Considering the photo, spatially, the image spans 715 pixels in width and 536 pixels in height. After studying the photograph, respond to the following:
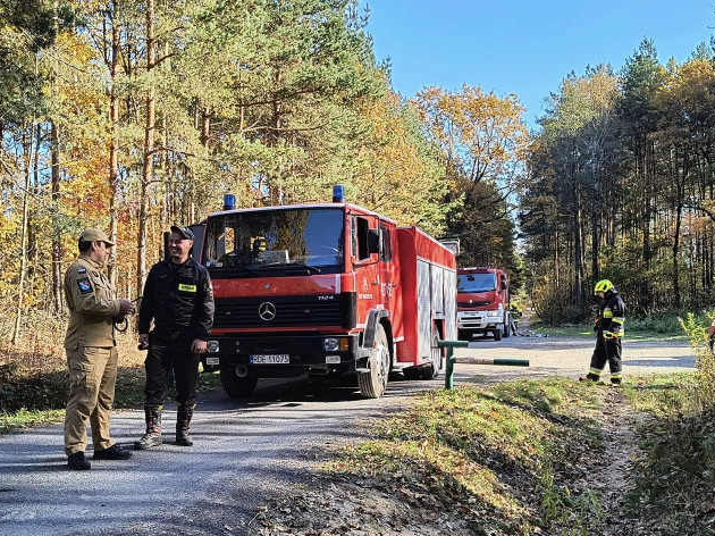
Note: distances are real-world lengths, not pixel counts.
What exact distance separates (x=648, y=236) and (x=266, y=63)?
115ft

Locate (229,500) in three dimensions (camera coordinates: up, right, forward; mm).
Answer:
(-1861, -1026, 5139)

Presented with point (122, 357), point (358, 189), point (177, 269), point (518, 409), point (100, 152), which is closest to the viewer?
point (177, 269)

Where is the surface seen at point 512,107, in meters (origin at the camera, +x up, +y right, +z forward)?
(11.52, 11.12, 50.57)

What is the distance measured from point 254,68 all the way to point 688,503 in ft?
68.1

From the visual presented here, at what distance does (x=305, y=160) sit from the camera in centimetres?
2751

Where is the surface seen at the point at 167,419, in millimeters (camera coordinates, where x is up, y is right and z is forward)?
(-2221, -2792, 9433)

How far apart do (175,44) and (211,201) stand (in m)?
5.28

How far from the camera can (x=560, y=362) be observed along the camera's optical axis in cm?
1864

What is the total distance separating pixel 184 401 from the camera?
7.09 meters

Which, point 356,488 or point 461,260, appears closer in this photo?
point 356,488

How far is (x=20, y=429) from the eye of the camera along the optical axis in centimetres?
816

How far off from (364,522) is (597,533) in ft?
8.28

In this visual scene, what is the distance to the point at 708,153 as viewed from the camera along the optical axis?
4369 centimetres

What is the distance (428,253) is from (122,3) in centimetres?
1024

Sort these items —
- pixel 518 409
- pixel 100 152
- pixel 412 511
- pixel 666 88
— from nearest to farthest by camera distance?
pixel 412 511 → pixel 518 409 → pixel 100 152 → pixel 666 88

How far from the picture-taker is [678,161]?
4924cm

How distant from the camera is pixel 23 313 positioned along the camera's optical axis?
51.4 ft

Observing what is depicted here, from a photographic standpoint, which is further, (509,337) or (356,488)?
(509,337)

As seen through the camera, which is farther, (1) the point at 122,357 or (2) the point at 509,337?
(2) the point at 509,337

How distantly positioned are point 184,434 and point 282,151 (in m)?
16.3

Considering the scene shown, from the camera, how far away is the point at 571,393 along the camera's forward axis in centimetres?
1297

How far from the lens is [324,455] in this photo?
6705mm
